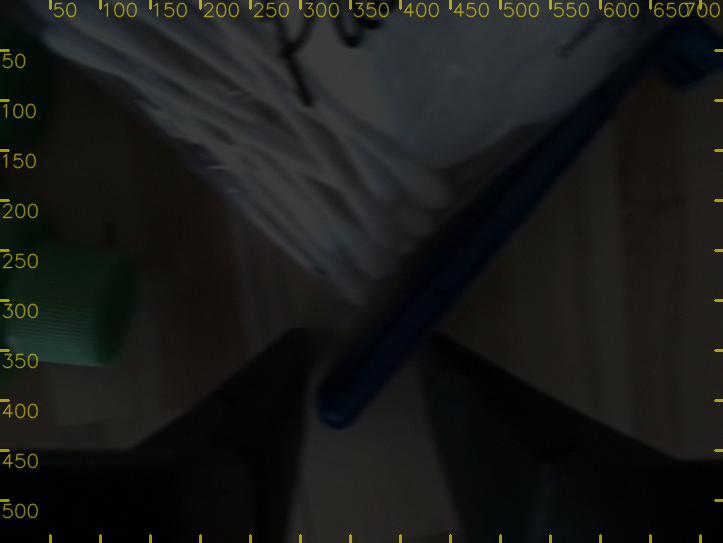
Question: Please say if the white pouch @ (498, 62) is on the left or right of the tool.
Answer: Right.

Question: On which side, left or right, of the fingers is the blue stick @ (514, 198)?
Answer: Right.

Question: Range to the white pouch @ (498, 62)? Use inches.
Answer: 3.0 inches.

